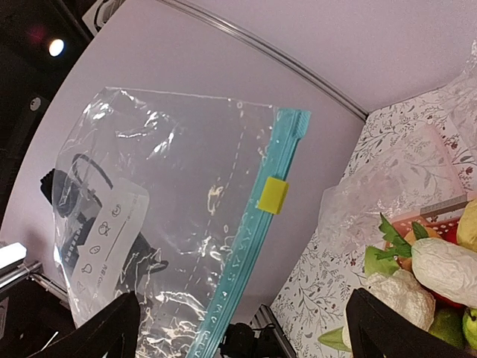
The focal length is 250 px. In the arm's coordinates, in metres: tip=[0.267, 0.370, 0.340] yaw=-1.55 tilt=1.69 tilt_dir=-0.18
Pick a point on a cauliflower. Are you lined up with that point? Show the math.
Cauliflower: at (398, 291)
Going straight down, the gripper lands: right of the picture
Offset right in the picture ~ 0.001 m
Offset up in the picture ~ 0.115 m
Picture right, in the arm's axes = (cos(yaw), sin(yaw)) = (cos(-1.55), sin(-1.55)) = (0.021, -1.000)
Picture up, in the arm's axes = (-sin(yaw), cos(yaw)) = (1.000, 0.021)
Move = offset right * picture right + offset up * picture up = 0.001 * (0.021, -1.000) + 0.115 * (1.000, 0.021) = (0.115, 0.001) m
Target = tip + move = (0.267, 0.370) + (0.115, 0.001) = (0.382, 0.371) m
Length of the move = sqrt(0.115**2 + 0.001**2) = 0.115 m
Lined up (within 0.02 m)? 0.115 >= 0.02, so no
